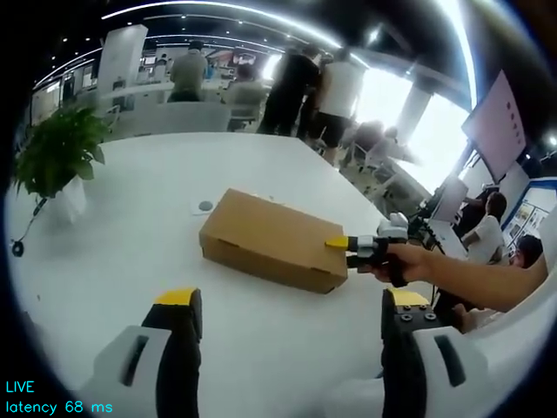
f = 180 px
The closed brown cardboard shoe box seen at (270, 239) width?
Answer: Something like 16.7 cm.
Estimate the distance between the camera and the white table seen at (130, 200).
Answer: The camera is 39.3 cm from the white table seen at (130, 200).
